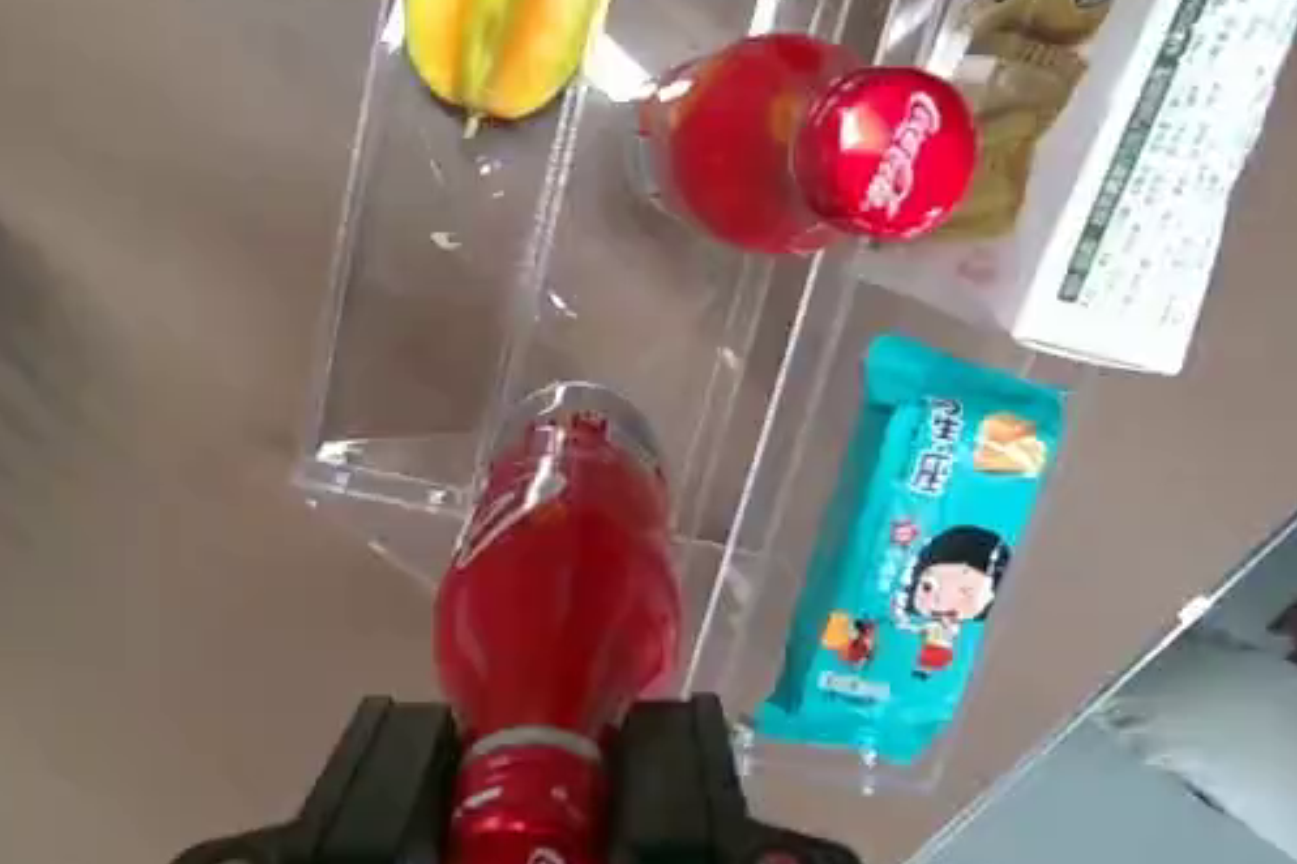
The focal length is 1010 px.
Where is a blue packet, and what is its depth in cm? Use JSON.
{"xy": [948, 460], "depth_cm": 25.9}
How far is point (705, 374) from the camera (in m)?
0.443
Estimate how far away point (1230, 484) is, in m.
0.476
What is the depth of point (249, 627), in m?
0.454
